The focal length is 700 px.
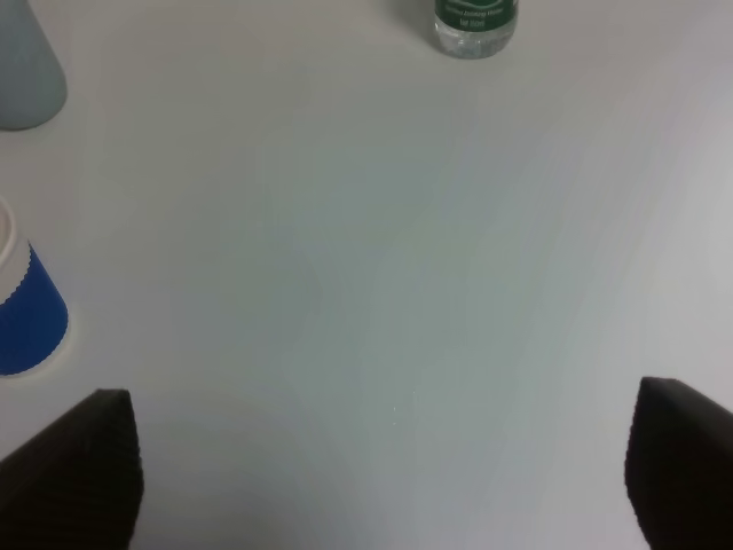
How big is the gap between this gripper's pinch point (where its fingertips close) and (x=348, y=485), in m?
0.22

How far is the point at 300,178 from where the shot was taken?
44.5 centimetres

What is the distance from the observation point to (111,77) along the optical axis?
0.51 meters

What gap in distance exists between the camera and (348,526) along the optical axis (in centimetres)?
31.3

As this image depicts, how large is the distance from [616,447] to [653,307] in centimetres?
8.8

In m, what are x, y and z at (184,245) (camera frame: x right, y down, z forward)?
(-0.108, -0.017, 0.412)

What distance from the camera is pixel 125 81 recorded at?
0.51 metres

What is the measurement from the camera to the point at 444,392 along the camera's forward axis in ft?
1.16

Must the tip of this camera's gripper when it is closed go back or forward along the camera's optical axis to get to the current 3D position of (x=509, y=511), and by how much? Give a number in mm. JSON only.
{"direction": "forward", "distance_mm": 197}

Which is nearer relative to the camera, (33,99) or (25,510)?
(25,510)

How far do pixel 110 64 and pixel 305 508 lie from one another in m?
0.37

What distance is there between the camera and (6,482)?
0.282 feet

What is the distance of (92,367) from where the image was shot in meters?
0.36

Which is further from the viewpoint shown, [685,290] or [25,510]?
[685,290]

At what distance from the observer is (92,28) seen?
0.55 metres

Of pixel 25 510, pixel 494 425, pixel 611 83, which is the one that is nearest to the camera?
pixel 25 510

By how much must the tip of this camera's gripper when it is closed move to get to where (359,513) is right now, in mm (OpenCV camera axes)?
(-7, 78, 197)

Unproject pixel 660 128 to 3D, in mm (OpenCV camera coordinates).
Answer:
(194, -97, 470)

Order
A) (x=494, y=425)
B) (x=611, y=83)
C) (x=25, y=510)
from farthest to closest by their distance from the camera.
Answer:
(x=611, y=83) → (x=494, y=425) → (x=25, y=510)

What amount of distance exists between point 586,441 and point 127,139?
34.2 centimetres

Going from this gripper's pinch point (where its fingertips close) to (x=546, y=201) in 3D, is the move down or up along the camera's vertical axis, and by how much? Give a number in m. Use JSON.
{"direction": "up", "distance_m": 0.075}

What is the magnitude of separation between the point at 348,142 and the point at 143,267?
15.6cm

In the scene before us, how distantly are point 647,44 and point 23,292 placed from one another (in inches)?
17.94

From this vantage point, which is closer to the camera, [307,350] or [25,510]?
[25,510]

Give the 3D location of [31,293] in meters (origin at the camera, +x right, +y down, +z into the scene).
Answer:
(-0.163, 0.009, 0.341)

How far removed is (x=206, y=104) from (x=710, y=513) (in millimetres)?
449

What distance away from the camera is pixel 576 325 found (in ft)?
1.23
